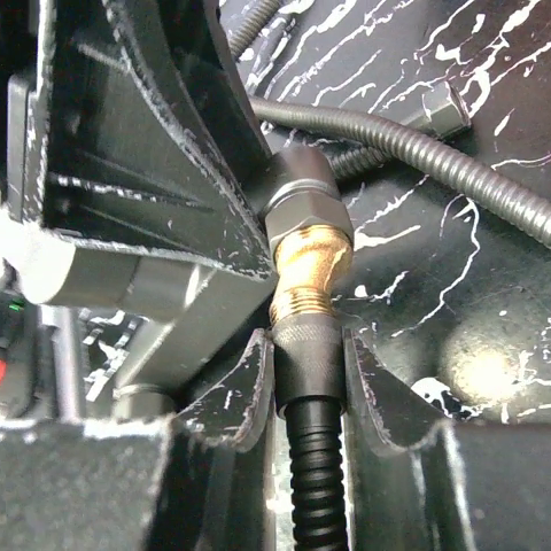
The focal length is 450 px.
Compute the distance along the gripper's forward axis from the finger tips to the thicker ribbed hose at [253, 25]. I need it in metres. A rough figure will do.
0.30 metres.
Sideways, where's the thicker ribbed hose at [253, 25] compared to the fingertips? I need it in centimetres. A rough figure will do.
5 centimetres left to line up with the thicker ribbed hose at [253, 25].
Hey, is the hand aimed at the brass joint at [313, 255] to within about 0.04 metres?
yep
